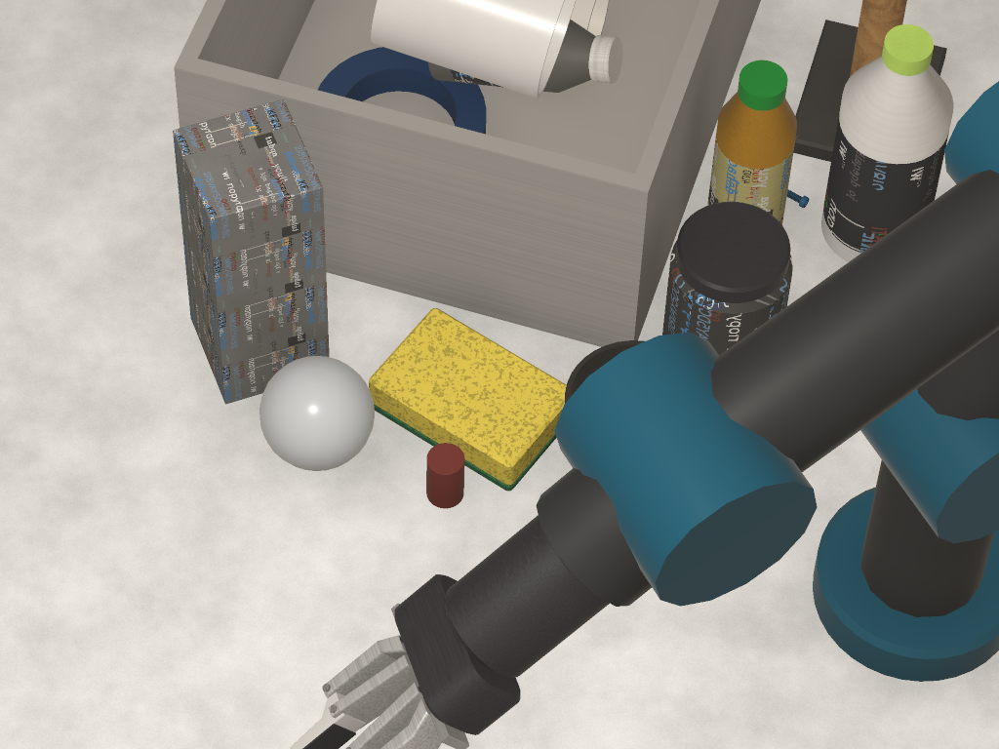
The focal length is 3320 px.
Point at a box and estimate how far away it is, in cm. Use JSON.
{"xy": [252, 245], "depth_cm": 195.7}
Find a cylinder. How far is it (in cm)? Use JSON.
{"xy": [445, 475], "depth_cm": 201.0}
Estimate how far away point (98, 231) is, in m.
2.16
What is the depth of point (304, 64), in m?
2.23
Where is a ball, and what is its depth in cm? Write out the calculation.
Pixel: (316, 413)
Edges: (259, 413), (374, 413)
Size in pixels = 374 - 259 = 115 px
Real size ~ 6.9 cm
Depth = focal length * real size / size in pixels = 3320 * 6.9 / 115 = 199.2 cm
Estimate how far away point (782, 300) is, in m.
2.04
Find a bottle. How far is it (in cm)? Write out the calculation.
Pixel: (755, 141)
Edges: (716, 134), (793, 145)
Size in pixels = sqrt((793 - 716)**2 + (145 - 134)**2) = 78 px
Real size ~ 4.8 cm
Depth = focal length * real size / size in pixels = 3320 * 4.8 / 78 = 204.3 cm
